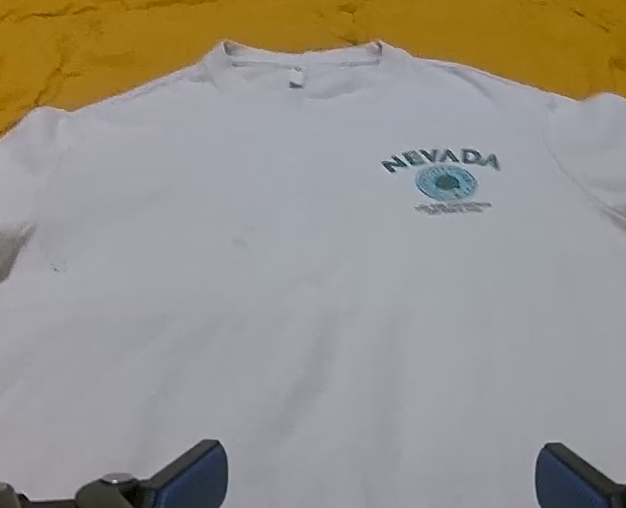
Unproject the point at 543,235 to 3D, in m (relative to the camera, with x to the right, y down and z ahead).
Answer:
(0.178, -0.017, 0.428)

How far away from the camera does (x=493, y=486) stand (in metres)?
0.282

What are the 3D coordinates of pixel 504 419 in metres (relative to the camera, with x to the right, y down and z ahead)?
(0.110, 0.095, 0.312)

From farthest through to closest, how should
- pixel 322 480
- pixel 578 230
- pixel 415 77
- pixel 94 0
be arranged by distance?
pixel 94 0
pixel 415 77
pixel 578 230
pixel 322 480

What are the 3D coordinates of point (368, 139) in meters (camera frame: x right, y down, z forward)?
(0.050, -0.106, 0.530)

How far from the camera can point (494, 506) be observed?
27.4 centimetres

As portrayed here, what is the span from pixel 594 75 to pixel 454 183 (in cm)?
29.5

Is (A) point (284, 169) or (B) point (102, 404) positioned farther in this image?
(A) point (284, 169)

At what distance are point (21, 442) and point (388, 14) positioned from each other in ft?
2.155

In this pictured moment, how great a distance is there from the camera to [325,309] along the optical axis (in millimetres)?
381

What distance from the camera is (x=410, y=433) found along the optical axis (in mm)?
310

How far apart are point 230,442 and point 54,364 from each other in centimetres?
13.3

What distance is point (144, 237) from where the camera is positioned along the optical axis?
0.451 metres

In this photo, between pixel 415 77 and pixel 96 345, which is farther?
pixel 415 77

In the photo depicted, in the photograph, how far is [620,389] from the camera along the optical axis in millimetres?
316

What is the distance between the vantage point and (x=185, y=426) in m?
0.313

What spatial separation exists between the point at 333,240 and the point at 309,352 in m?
0.110

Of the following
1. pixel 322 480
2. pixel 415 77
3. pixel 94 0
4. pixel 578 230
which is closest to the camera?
pixel 322 480

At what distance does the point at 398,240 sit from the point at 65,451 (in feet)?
0.904

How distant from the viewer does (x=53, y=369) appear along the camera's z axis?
1.119 feet

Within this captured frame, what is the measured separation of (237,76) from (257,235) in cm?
25.7

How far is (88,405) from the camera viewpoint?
32.2 cm
